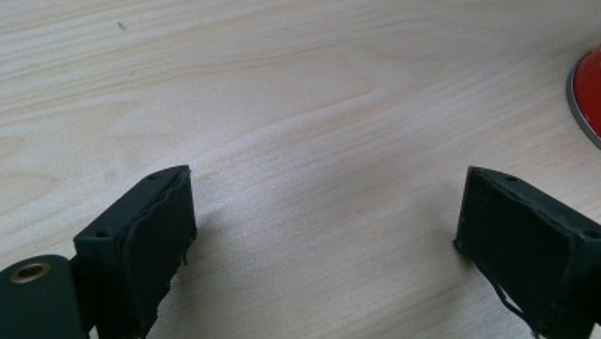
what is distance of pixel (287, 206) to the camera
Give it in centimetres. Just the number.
10.6
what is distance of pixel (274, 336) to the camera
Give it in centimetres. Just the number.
8.9
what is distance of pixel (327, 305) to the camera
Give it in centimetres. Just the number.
9.2
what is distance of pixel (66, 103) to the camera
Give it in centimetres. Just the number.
12.6
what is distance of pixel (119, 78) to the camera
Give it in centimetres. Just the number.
13.2
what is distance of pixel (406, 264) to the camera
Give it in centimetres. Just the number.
9.8
